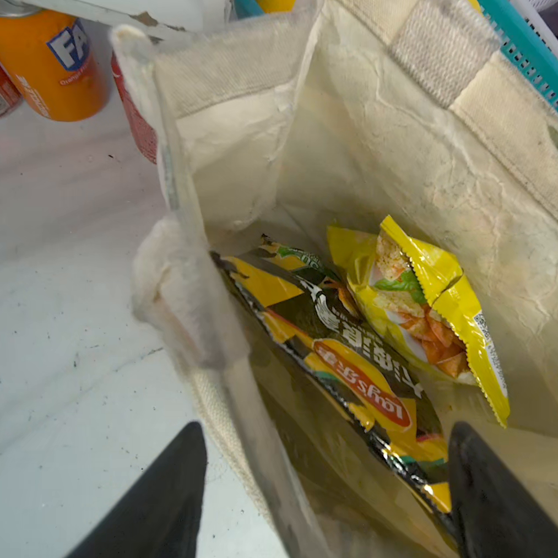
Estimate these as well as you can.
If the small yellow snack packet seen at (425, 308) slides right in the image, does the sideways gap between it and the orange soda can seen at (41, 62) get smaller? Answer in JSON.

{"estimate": "no"}

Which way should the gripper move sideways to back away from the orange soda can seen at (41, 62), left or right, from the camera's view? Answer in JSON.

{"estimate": "right"}

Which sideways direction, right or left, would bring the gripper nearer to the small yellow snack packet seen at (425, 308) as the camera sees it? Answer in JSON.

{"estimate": "right"}

